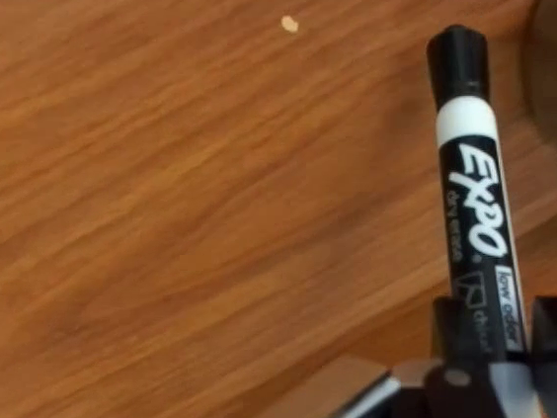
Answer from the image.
In this photo, of the marker at [477, 193] and the spot at pixel [31, 210], the more distant one is the spot at pixel [31, 210].
Of the two, the spot at pixel [0, 352] and the spot at pixel [476, 348], the farther is the spot at pixel [0, 352].
From the lens, the spot at pixel [219, 77] is about 23.4 cm away.
